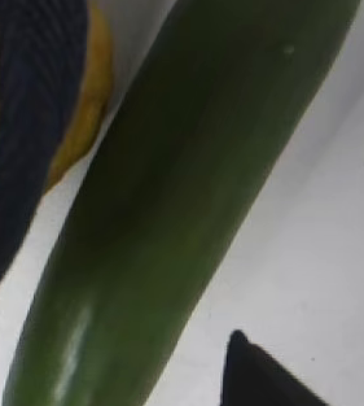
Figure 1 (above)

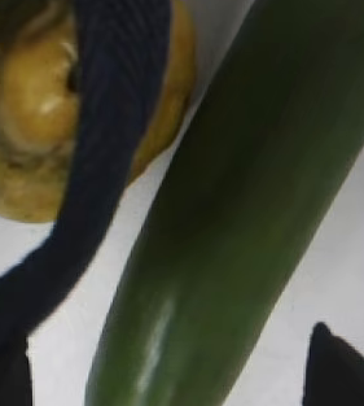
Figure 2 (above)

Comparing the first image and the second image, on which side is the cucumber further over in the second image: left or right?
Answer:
right
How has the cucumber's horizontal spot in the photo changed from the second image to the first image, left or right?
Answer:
left
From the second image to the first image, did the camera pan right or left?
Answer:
right
